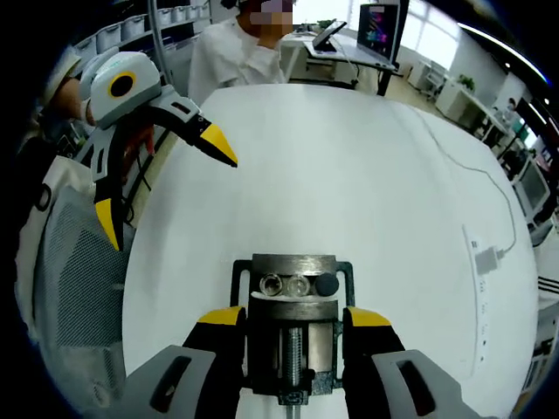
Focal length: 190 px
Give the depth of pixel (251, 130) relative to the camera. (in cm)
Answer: 32.0 cm
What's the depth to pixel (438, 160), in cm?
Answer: 31.5 cm
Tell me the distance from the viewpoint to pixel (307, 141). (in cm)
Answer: 30.6 cm
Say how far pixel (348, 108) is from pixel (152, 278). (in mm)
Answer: 514 mm
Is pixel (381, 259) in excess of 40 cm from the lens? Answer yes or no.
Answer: no
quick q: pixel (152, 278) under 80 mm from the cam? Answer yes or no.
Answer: no
